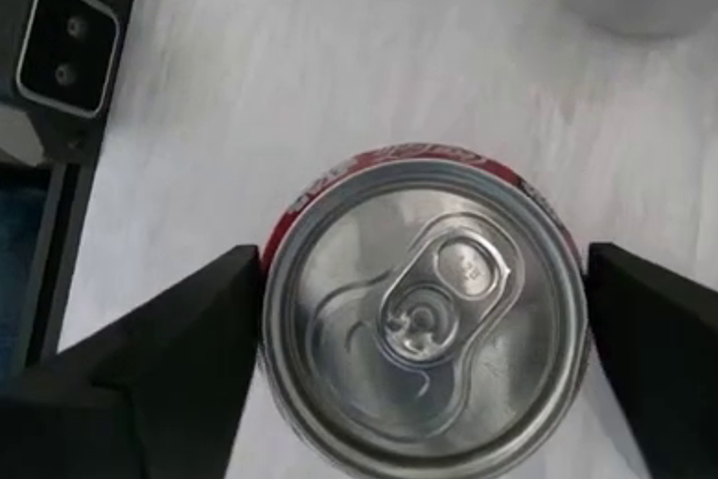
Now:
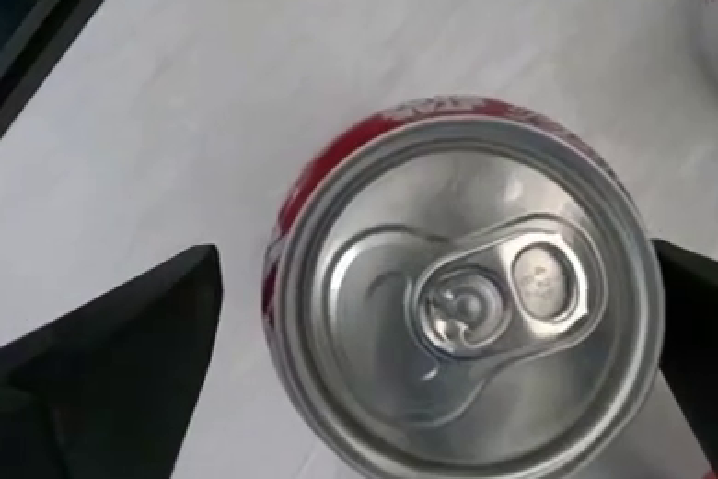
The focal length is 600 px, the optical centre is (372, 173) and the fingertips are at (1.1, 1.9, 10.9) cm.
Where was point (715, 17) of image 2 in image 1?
out of view
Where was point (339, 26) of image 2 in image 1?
[278, 129]
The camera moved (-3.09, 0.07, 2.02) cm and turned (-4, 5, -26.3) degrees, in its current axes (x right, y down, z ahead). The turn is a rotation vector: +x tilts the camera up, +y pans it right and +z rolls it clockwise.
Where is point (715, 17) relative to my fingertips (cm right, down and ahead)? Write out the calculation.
Match in image 1: out of view, so can't triangulate
Estimated depth ~ 19.0 cm
Right of the camera ~ 11.0 cm
Down from the camera ~ -5.0 cm
From the fingertips = (right, down, depth) - fingertips = (11.0, -5.0, 19.0) - (1.1, 1.9, 10.9) = (9.9, -6.9, 8.1) cm
Between the fingers? no
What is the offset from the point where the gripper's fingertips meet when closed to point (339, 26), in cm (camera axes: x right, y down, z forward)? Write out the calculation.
Match in image 1: (278, 129)
Lens distortion: small
Corrected for the turn = (278, 129) rotated by (4, -5, 26.3) degrees = (264, 37)
Shift in x = 264 - 339 = -75 px
Pixels from centre = 264 - 372 = -108 px
Depth = (focal length * move right - pixels from centre * move ahead) / shift = (600 * (-3.09) - (-108) * 2.02) / (-75) = (-1854 - (-218.16)) / (-75) = -1635.84 / (-75) = 21.8 cm
Right of the camera = (x - centre x) * depth / focal length = (339 - 372) * 21.8 / 600 = -1.2 cm
Down from the camera = (y - centre y) * depth / focal length = (26 - 173) * 21.8 / 600 = -5.3 cm
From the fingertips = (right, down, depth) - fingertips = (-1.2, -5.3, 21.8) - (1.1, 1.9, 10.9) = (-2.3, -7.2, 10.9) cm
Between the fingers? no
